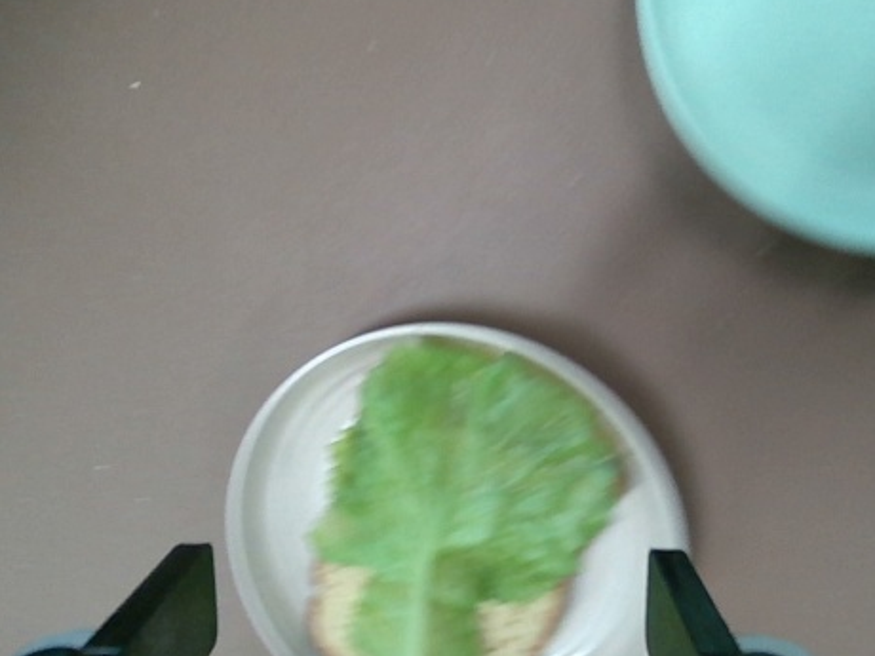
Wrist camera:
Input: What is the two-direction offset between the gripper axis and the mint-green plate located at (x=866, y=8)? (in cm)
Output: 15.0 centimeters right and 15.3 centimeters up.
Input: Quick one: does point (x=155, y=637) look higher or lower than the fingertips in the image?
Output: Lower.
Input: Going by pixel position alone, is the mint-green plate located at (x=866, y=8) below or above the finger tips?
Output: Above.
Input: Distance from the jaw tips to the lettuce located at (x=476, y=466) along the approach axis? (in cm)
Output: Roughly 13.3 centimeters.
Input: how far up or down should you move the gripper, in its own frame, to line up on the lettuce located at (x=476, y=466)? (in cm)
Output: 2.4 centimeters down.
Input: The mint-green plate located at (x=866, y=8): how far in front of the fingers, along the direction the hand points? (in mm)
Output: Roughly 120 millimeters.
